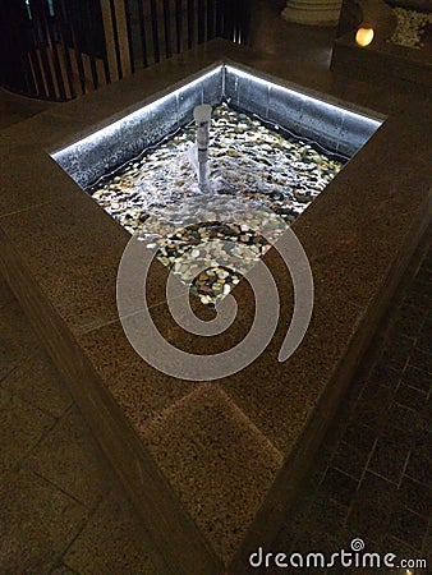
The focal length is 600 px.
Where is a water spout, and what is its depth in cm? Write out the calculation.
Position in the image: (202, 142)
Edge pixels: (202, 104), (202, 189)
Size in pixels = 189 - 104 = 85 px
Real size ~ 33.0 cm
Distance from the camera = focal length * real size / size in pixels = 600 * 33.0 / 85 = 232.9 cm
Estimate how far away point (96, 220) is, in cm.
170.4
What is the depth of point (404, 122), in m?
2.170
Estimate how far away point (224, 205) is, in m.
2.167
